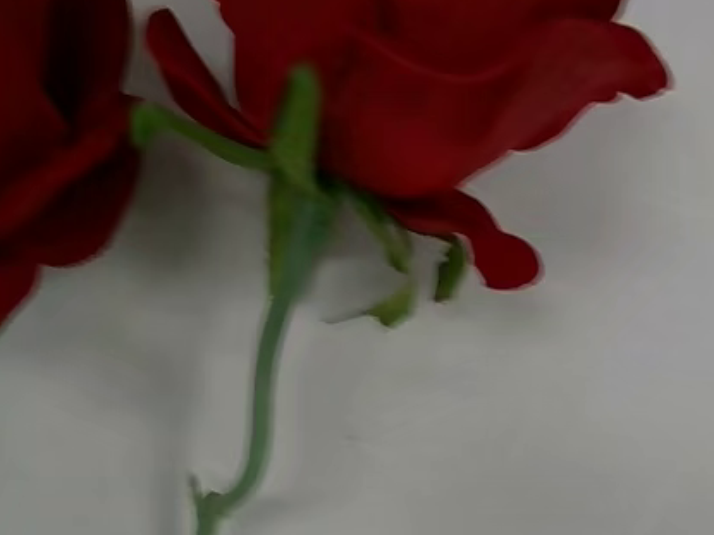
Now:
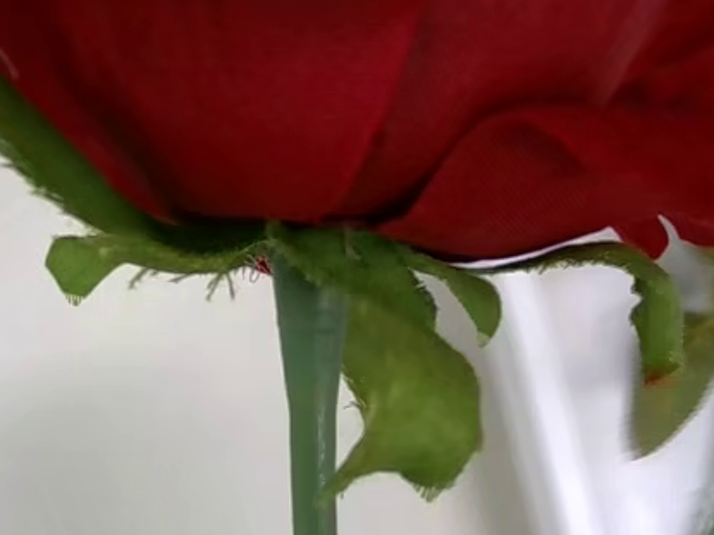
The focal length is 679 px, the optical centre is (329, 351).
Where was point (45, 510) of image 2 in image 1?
[520, 353]
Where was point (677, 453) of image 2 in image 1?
out of view
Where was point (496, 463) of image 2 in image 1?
out of view
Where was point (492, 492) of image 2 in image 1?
out of view
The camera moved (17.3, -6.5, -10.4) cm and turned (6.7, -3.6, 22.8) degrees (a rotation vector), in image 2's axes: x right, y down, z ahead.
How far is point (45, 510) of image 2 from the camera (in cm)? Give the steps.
Match in image 1: (520, 353)
Lens distortion: small
Without the rotation = (520, 353) rotated by (-6.7, 3.6, -22.8) degrees = (567, 347)
Parallax in x = 567 − 45 = 522 px
Pixels from centre = 567 − 329 = 238 px
Depth = (focal length × move right − pixels from centre × move ahead) ÷ parallax = (679 × 17.3 − 238 × (-10.4)) ÷ 522 = (11746.7 − (-2475.2)) ÷ 522 = 14221.9 ÷ 522 = 27.2 cm
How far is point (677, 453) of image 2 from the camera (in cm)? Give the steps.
Match in image 1: out of view, so can't triangulate
Estimated depth ≈ 26.9 cm
